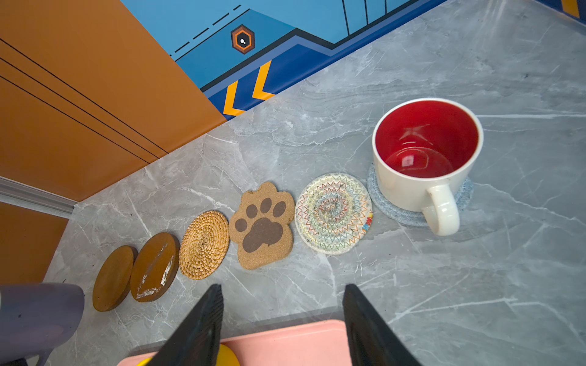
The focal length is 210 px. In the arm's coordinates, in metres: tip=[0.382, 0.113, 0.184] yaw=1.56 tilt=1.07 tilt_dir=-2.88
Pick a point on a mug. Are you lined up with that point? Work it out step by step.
Mug: at (428, 136)
Going straight down, the gripper lands at: (351, 302)
Gap right in the image ≈ 0.117 m
Gap up in the image ≈ 0.148 m
Image right, in the arm's axes = (cos(yaw), sin(yaw)) = (cos(1.56), sin(1.56)) = (0.011, 1.000)
Image up, in the arm's axes = (-sin(yaw), cos(yaw)) = (-1.000, 0.011)
Move = gap right × image right + gap up × image up = 0.117 × (0.011, 1.000) + 0.148 × (-1.000, 0.011) = (-0.147, 0.119) m
New position = tip + move = (0.382, 0.113) + (-0.147, 0.119) = (0.235, 0.232) m
Length of the move = √((-0.147)² + 0.119²) = 0.189 m
Lined up (within 0.02 m)? 0.189 ≥ 0.02, so no
